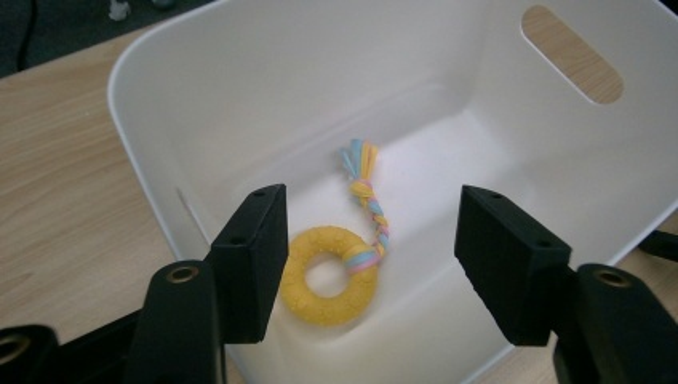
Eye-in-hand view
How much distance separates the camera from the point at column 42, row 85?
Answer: around 0.296 m
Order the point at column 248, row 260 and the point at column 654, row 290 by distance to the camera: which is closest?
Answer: the point at column 248, row 260
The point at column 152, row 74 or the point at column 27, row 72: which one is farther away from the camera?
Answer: the point at column 27, row 72
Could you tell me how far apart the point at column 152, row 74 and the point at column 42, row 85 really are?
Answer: around 0.216 m
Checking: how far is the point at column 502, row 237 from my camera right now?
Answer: around 0.081 m
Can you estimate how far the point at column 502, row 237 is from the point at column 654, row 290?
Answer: around 0.301 m
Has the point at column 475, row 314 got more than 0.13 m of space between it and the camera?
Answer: yes
